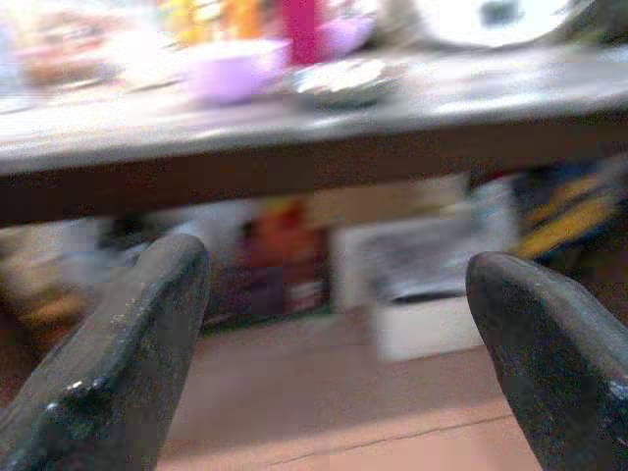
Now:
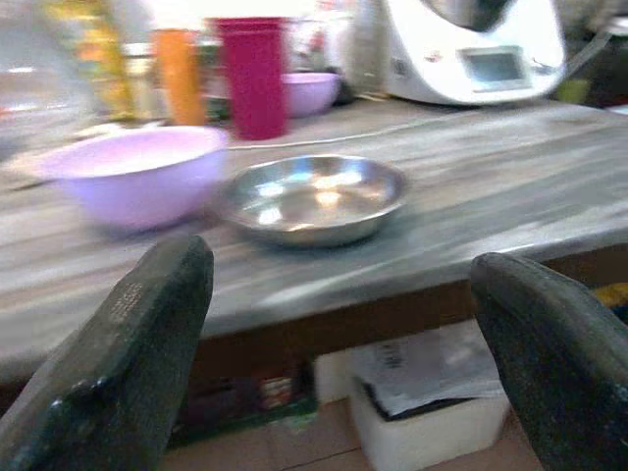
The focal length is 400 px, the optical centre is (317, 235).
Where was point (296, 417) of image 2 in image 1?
[321, 317]
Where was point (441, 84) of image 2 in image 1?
[447, 28]
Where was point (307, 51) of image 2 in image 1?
[342, 2]
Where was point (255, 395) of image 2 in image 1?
[288, 294]
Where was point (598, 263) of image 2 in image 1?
[521, 126]
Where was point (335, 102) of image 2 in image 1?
[363, 45]
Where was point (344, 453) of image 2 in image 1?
[359, 343]
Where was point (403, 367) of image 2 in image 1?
[409, 265]
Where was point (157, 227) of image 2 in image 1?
[238, 99]
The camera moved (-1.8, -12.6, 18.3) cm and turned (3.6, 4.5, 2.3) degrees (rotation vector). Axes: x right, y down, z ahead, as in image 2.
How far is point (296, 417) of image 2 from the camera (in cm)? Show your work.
In image 1: (321, 317)
Lens distortion: small
With the camera's turn undone = (321, 317) rotated by (-3.6, -4.5, -2.3) degrees = (293, 344)
Disparity in y = 344 - 417 = -73 px
Pixels from centre = 344 - 235 = 109 px
Depth = (focal length * move down - pixels from centre * move ahead) / disparity = (400 * (-12.6) - 109 * 18.3) / (-73) = (-5040 - 1994.7) / (-73) = -7034.7 / (-73) = 96.4 cm
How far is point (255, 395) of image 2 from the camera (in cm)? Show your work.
In image 1: (288, 294)
Lens distortion: small
With the camera's turn undone = (288, 294) rotated by (-3.6, -4.5, -2.3) degrees = (259, 322)
Disparity in y = 322 - 395 = -73 px
Pixels from centre = 322 - 235 = 87 px
Depth = (focal length * move down - pixels from centre * move ahead) / disparity = (400 * (-12.6) - 87 * 18.3) / (-73) = (-5040 - 1592.1) / (-73) = -6632.1 / (-73) = 90.9 cm
